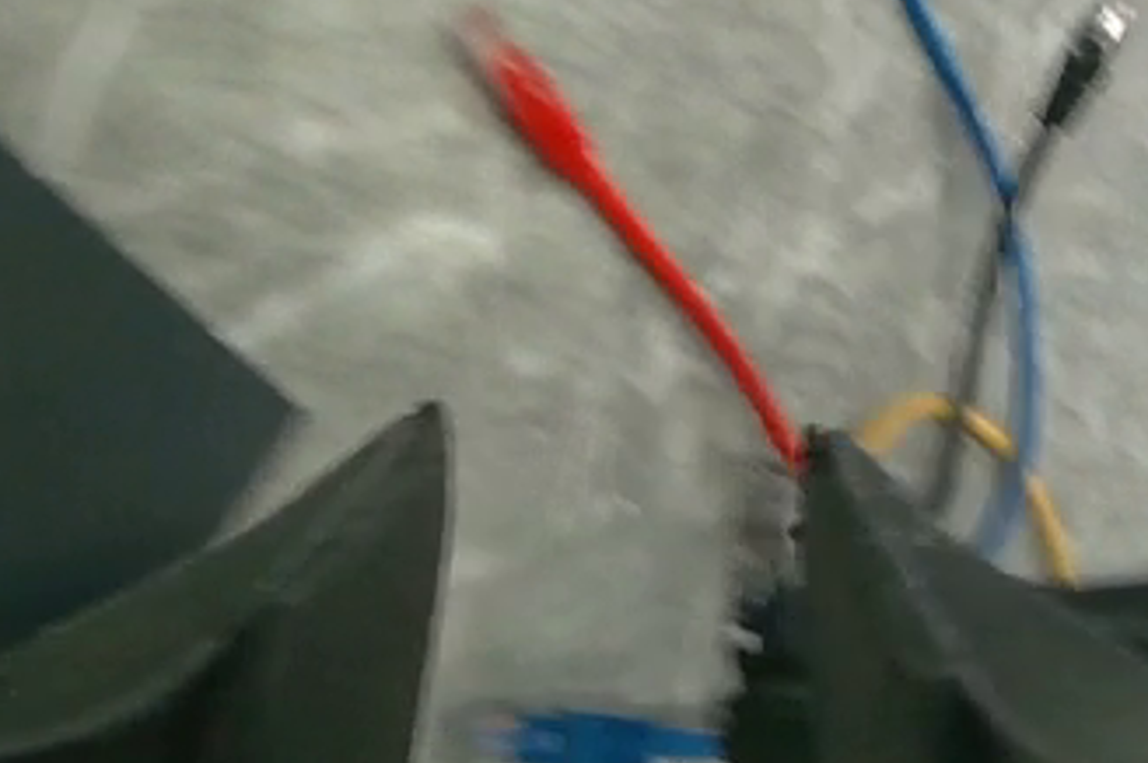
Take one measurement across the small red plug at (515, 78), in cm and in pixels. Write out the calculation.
Real span ≈ 4.5 cm
Endpoints: (471, 11), (585, 183)
Span in pixels = √((585 - 471)² + (183 - 11)²) = 206 px
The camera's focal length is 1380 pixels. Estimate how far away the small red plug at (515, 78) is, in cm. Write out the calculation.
Depth = focal length × real span / span in pixels = 1380 × 4.5 / 206 = 30.1 cm
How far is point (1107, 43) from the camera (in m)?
0.54
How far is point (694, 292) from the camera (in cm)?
33.3
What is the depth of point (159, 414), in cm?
20.7
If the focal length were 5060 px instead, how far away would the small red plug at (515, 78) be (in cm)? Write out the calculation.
Depth = focal length × real span / span in pixels = 5060 × 4.5 / 206 = 110.5 cm
